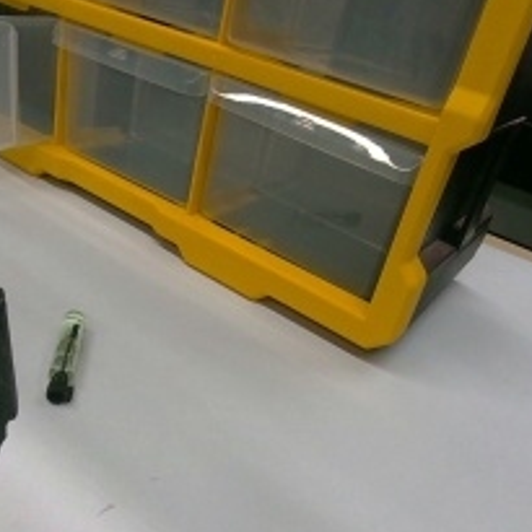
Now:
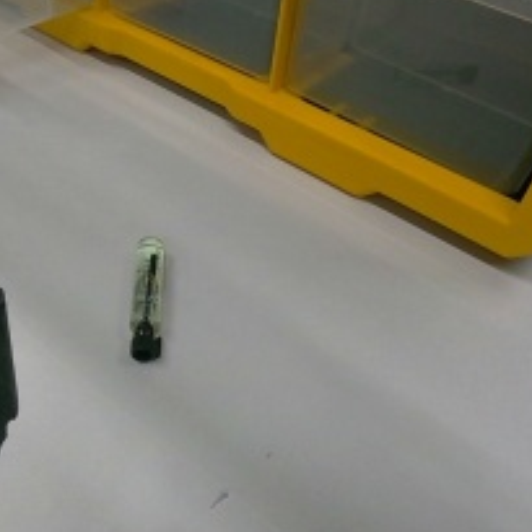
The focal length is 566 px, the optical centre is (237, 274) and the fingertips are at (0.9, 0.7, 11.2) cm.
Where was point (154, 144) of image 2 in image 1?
[88, 248]
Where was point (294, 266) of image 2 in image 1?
[193, 345]
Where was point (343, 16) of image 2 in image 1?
[251, 167]
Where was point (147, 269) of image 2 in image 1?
[69, 334]
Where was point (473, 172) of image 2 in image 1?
[340, 281]
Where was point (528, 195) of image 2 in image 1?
[375, 297]
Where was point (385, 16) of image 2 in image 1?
[286, 171]
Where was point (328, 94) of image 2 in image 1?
[234, 220]
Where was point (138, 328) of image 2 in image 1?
[55, 375]
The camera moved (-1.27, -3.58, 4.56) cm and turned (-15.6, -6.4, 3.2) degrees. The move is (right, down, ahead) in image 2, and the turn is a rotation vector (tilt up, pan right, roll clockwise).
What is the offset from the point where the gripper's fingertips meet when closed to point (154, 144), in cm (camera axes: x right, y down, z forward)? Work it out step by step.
Match in image 1: (88, 248)
Lens distortion: small
With the camera's turn undone = (88, 248) rotated by (15.6, 6.4, -3.2) degrees = (143, 97)
Shift in y = 97 - 144 = -47 px
Pixels from centre = 97 - 274 = -177 px
Depth = (focal length × move down - pixels from centre × move ahead) / shift = (566 × (-3.58) - (-177) × 4.56) / (-47) = (-2026.28 - (-807.12)) / (-47) = -1219.16 / (-47) = 25.9 cm
Right of the camera = (x - centre x) × depth / focal length = (154 - 237) × 25.9 / 566 = -3.8 cm
Down from the camera = (y - centre y) × depth / focal length = (144 - 274) × 25.9 / 566 = -5.9 cm
Offset = (right, down, depth) - fingertips = (-3.8, -5.9, 25.9) - (0.9, 0.7, 11.2) = (-4.7, -6.6, 14.7) cm
If I closed now, would that point be between the fingertips? no
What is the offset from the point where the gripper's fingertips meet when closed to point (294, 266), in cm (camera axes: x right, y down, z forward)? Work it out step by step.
Match in image 1: (193, 345)
Lens distortion: small
With the camera's turn undone = (193, 345) rotated by (15.6, 6.4, -3.2) degrees = (256, 190)
Shift in y = 190 - 266 = -76 px
Pixels from centre = 190 - 274 = -84 px
Depth = (focal length × move down - pixels from centre × move ahead) / shift = (566 × (-3.58) - (-84) × 4.56) / (-76) = (-2026.28 - (-383.04)) / (-76) = -1643.24 / (-76) = 21.6 cm
Right of the camera = (x - centre x) × depth / focal length = (294 - 237) × 21.6 / 566 = 2.2 cm
Down from the camera = (y - centre y) × depth / focal length = (266 - 274) × 21.6 / 566 = -0.3 cm
Offset = (right, down, depth) - fingertips = (2.2, -0.3, 21.6) - (0.9, 0.7, 11.2) = (1.3, -1.0, 10.4) cm
If I closed now, would that point be between the fingertips? no
